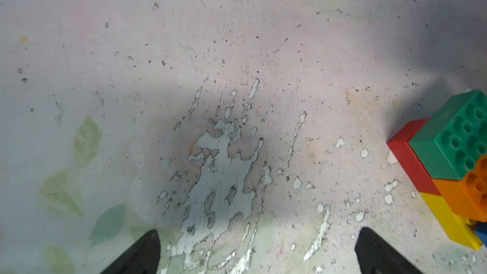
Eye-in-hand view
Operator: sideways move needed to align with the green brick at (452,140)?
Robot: 0.130 m to the right.
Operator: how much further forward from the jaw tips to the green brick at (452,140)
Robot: About 0.052 m.
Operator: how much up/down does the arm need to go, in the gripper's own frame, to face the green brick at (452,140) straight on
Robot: Move 0.013 m up.
